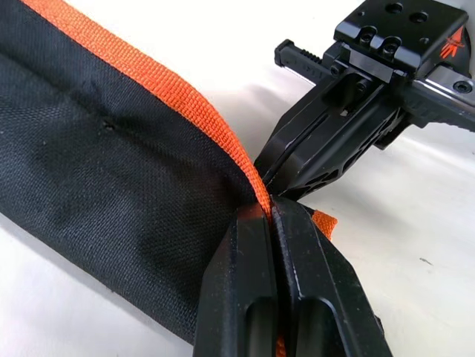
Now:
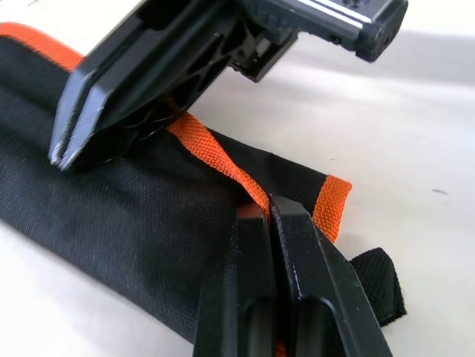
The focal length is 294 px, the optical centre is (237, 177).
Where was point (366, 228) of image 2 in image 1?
hidden
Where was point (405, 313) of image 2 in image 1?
out of view
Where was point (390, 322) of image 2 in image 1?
out of view
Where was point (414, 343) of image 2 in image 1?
out of view
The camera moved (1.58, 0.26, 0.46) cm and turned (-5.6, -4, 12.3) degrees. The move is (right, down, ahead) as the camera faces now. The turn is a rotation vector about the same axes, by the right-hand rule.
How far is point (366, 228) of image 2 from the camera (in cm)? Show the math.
Same point in image 1: hidden, so can't triangulate
Depth by eye ≈ 10.6 cm
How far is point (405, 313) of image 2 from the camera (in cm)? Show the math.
Same point in image 1: out of view, so can't triangulate
Depth by eye ≈ 8.6 cm
